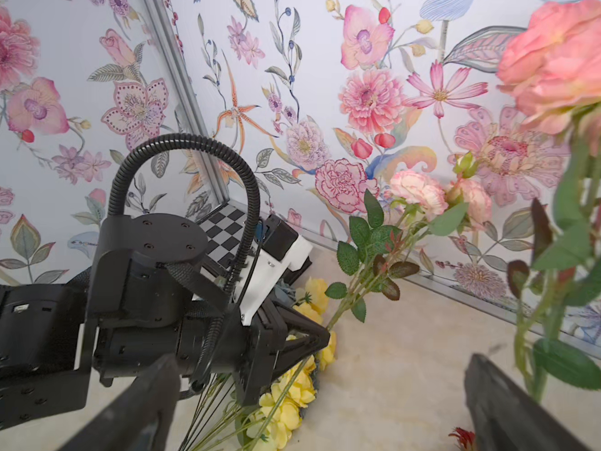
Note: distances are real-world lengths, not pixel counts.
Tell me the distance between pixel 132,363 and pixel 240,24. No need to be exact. 57 cm.
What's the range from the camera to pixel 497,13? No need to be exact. 33 cm.
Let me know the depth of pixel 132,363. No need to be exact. 23 cm.
